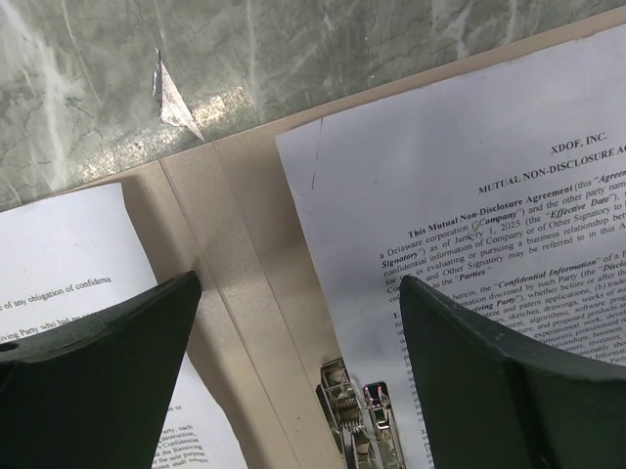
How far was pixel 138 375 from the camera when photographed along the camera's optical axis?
0.101m

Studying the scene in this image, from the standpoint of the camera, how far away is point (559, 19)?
125mm

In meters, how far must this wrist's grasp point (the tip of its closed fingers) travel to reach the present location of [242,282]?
0.023

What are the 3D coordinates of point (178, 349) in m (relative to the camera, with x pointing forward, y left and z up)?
(0.131, 0.046, -0.039)

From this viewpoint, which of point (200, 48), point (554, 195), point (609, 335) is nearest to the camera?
point (200, 48)

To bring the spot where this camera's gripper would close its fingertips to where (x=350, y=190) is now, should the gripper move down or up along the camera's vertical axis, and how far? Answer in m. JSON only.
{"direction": "up", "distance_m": 0.035}

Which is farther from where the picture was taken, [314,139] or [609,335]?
[609,335]

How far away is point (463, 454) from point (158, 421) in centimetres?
8.6

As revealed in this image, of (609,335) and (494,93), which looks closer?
(494,93)

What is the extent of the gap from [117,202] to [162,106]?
39 mm

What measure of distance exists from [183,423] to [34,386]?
0.433 ft

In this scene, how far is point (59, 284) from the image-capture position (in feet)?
0.492

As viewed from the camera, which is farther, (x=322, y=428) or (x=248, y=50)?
(x=322, y=428)

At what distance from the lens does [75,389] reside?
0.244 feet

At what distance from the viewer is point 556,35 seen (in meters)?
0.126

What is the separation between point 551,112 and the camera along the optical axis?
13.4 centimetres

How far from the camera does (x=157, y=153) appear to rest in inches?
5.30

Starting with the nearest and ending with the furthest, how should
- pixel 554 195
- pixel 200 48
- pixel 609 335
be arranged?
pixel 200 48, pixel 554 195, pixel 609 335

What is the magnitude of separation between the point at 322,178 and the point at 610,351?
0.157 meters

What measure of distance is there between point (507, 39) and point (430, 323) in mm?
97

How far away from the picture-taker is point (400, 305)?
0.490 feet

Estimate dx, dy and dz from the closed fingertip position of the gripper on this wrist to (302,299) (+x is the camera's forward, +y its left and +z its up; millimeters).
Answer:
(8, -2, -8)

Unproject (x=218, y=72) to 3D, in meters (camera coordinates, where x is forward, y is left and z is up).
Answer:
(0.126, 0.031, 0.054)

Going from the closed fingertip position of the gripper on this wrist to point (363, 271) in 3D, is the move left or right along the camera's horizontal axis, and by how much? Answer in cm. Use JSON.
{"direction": "right", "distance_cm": 2.6}

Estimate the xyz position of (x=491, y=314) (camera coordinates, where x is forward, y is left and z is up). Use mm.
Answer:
(163, -77, -33)

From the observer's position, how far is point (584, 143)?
138 millimetres

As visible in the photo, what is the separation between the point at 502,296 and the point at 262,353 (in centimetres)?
10.5
